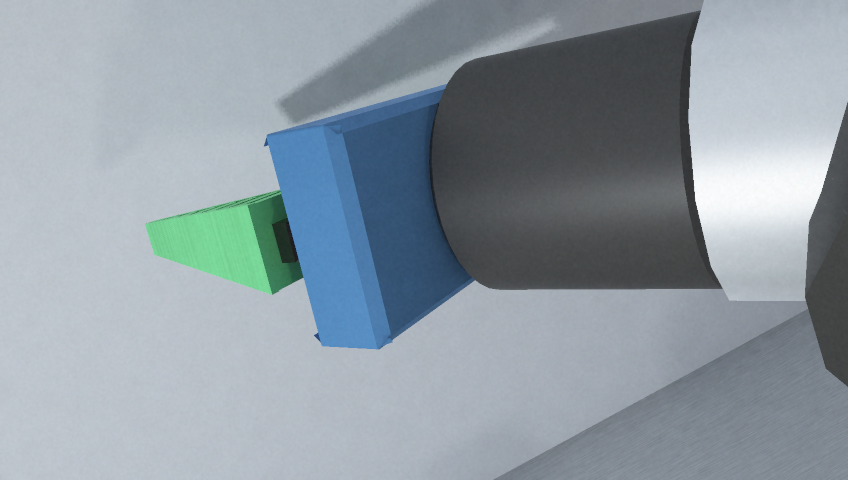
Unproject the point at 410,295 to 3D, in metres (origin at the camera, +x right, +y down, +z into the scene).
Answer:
(-0.004, 0.015, 0.196)

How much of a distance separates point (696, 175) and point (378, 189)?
2.94 inches

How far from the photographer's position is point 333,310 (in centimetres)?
19.3

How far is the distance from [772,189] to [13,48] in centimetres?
25.3

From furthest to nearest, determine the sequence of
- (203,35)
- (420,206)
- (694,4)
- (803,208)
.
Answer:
(694,4), (203,35), (420,206), (803,208)

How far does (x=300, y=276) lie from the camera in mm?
206

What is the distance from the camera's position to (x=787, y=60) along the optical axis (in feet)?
0.490

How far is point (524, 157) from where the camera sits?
0.185 m

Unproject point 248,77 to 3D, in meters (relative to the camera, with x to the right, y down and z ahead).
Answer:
(-0.071, -0.066, 0.305)

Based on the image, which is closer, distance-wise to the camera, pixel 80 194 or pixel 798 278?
pixel 798 278

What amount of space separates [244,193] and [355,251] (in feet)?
0.549

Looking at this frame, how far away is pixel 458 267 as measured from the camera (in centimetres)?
21.5

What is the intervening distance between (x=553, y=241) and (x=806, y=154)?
0.062 m

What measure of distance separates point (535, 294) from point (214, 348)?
0.187m

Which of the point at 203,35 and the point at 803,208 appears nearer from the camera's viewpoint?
the point at 803,208

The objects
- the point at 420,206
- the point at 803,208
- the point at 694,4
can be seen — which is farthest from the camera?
the point at 694,4

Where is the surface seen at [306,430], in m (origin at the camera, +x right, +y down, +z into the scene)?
(-0.070, 0.113, 0.444)

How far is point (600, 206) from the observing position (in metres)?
0.177

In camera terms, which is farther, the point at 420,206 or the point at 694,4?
the point at 694,4

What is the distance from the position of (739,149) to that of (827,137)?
16mm

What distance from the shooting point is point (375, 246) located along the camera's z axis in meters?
0.185

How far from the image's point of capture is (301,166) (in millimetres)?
183

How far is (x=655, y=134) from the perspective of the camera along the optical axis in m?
0.166
